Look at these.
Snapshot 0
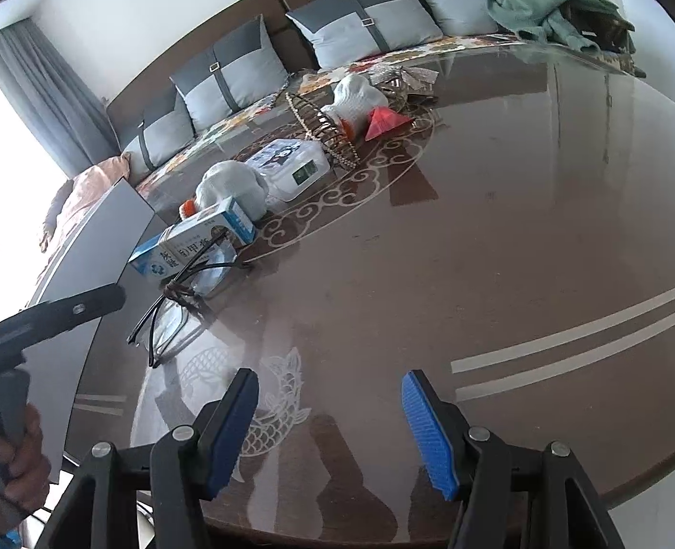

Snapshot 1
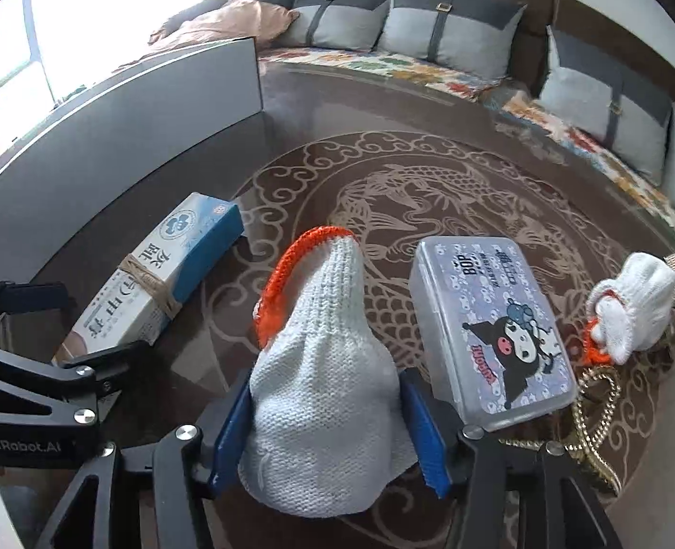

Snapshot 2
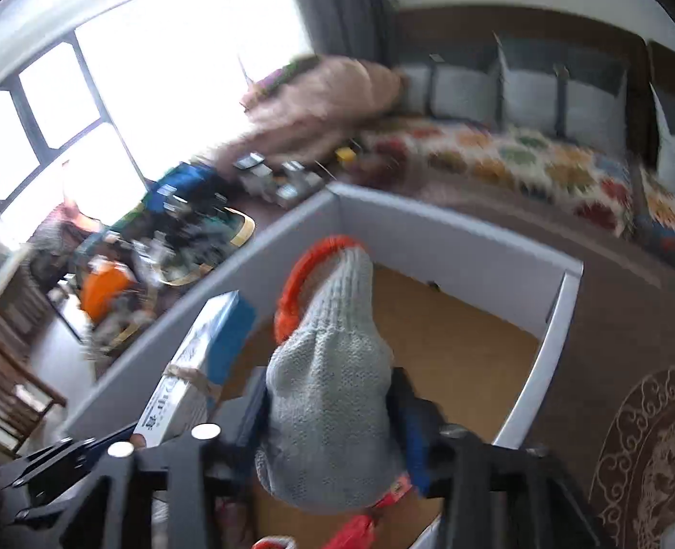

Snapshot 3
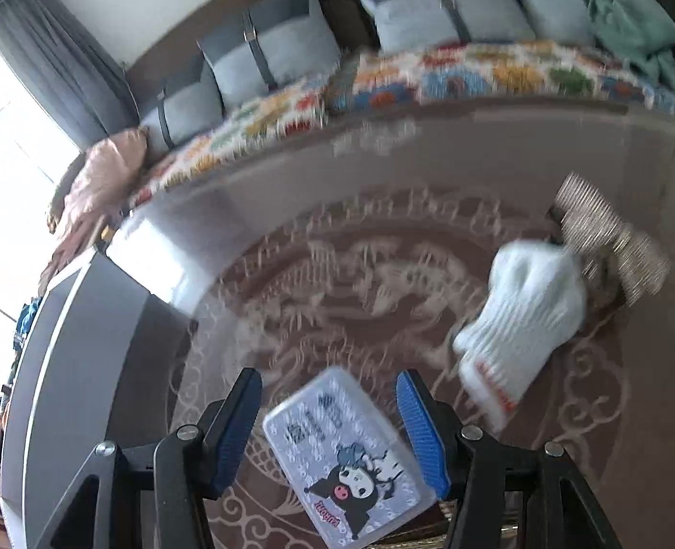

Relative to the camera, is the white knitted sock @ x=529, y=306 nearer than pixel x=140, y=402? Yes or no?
yes

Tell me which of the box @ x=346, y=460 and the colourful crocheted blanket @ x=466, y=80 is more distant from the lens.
the colourful crocheted blanket

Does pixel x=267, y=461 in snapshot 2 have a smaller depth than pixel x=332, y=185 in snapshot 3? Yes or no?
yes

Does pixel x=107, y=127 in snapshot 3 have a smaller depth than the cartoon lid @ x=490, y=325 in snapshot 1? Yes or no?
no

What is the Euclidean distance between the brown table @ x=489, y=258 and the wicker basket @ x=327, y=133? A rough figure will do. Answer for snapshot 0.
0.20 m

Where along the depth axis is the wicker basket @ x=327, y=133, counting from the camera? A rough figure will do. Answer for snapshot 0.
0.27 m

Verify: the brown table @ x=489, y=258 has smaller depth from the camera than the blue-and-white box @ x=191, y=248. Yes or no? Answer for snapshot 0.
yes

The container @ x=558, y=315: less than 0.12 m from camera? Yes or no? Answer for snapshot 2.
no

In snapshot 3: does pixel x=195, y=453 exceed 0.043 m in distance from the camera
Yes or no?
yes

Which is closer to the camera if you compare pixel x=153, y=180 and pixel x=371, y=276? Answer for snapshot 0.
pixel x=371, y=276

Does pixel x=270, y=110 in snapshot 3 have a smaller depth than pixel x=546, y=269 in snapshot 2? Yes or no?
no

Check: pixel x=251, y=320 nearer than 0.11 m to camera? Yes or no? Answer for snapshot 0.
no

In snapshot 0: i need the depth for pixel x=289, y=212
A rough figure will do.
0.26 m

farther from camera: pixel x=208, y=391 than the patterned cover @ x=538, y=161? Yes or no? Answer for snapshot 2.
no

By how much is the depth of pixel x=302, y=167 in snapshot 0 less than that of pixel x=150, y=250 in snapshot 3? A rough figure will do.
0.22 m

